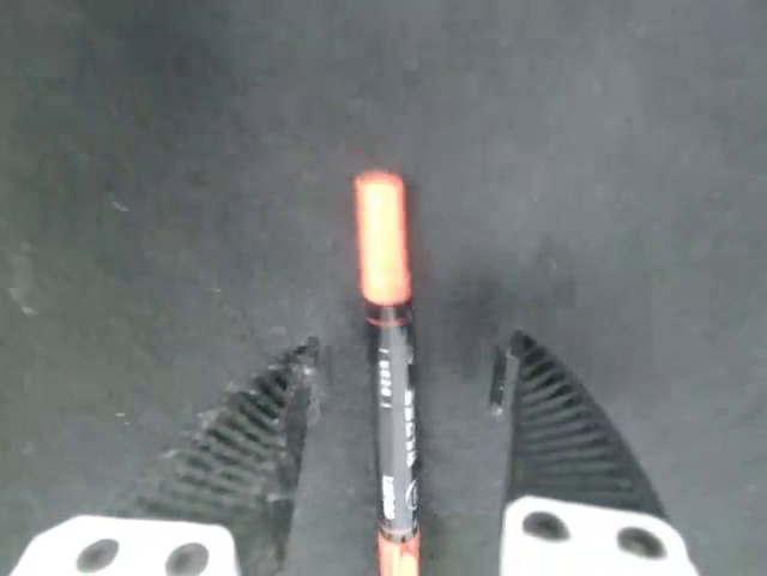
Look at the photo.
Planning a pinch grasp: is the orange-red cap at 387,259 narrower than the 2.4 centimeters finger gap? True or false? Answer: true
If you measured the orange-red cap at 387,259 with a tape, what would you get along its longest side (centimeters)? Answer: 3.0 centimeters end to end.
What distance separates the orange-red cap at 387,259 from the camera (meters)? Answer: 0.118 meters or so.
